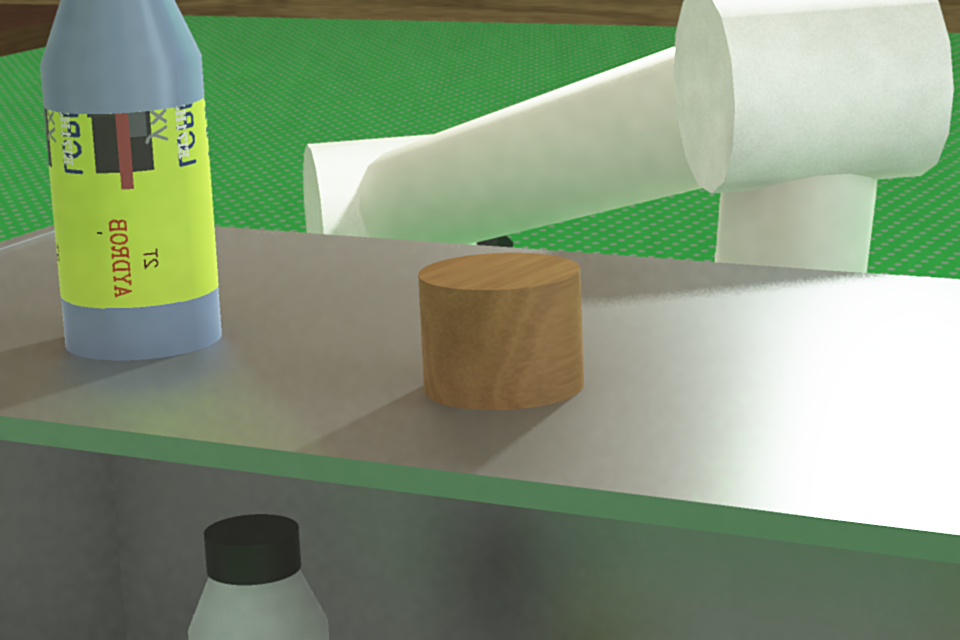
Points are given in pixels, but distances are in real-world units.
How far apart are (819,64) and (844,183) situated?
0.048m

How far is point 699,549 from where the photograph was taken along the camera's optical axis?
2.487ft

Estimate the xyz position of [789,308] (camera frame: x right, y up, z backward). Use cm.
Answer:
(9.0, 0.3, -67.4)

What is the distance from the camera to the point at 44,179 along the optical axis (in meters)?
2.973

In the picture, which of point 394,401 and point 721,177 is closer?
point 394,401

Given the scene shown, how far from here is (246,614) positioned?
721 mm

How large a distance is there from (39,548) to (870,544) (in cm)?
41.7

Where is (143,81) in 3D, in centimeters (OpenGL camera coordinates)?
(-9.2, 6.5, -63.1)

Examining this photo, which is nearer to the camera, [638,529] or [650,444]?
[650,444]

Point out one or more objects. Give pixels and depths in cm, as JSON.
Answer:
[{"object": "cylinder", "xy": [501, 330], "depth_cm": 58.1}]

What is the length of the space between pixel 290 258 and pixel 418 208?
0.963 ft

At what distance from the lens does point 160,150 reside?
25.10 inches

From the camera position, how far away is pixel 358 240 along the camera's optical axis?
79.0cm

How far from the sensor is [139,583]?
87.4cm

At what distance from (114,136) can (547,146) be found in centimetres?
31.7

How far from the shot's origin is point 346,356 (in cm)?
64.3

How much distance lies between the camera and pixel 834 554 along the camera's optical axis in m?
0.736
